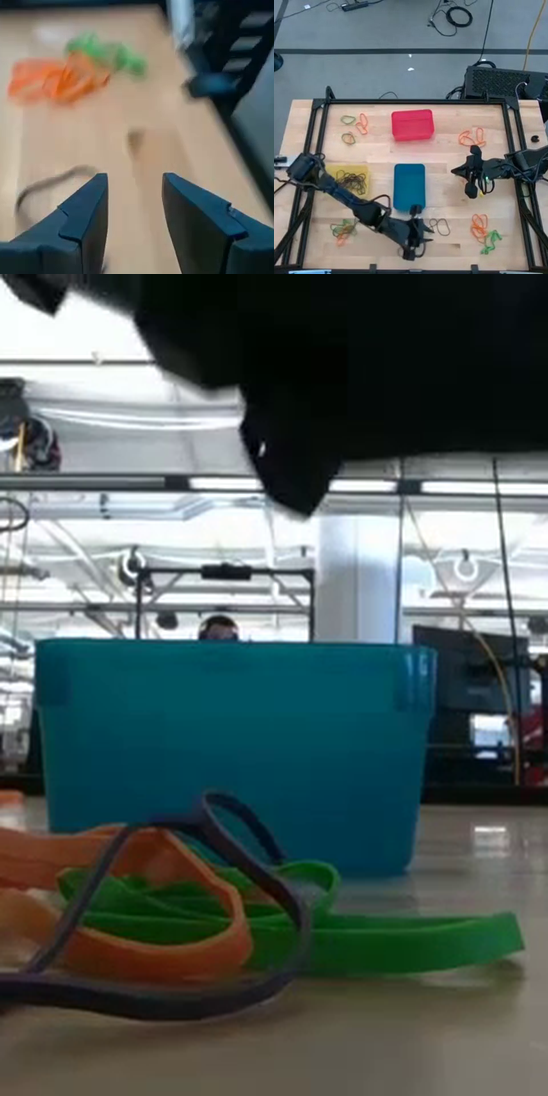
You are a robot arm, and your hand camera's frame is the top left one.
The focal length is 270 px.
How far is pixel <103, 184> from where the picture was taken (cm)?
9.3 centimeters.

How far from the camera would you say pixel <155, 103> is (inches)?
11.3 inches.

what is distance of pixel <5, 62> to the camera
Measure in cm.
31.3 centimeters.

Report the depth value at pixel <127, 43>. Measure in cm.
36.5 centimeters.

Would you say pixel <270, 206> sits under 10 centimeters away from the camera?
No.

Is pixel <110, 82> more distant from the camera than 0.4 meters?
No.

